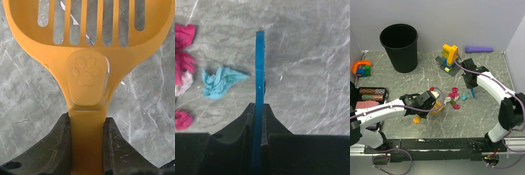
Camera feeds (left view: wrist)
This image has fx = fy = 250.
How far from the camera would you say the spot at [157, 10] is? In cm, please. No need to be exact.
14 centimeters
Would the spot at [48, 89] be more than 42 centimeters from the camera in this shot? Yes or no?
no
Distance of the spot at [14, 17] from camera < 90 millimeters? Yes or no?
no
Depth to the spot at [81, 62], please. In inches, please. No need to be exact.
5 inches
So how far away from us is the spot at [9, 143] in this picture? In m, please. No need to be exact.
0.26 meters
